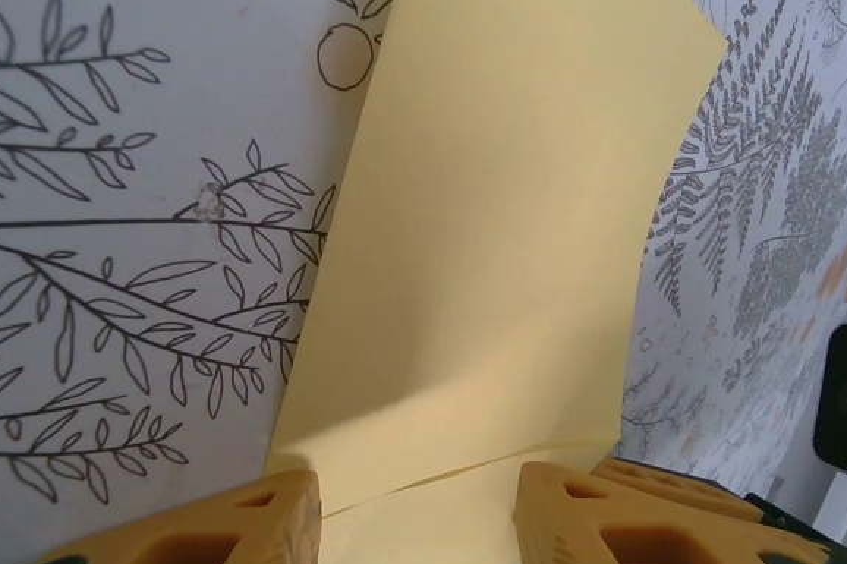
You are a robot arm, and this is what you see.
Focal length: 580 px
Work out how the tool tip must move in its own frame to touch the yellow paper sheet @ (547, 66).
The move that takes the tool tip to the yellow paper sheet @ (547, 66), in its own frame, is 22 millimeters right, 63 millimeters up and 33 millimeters forward.
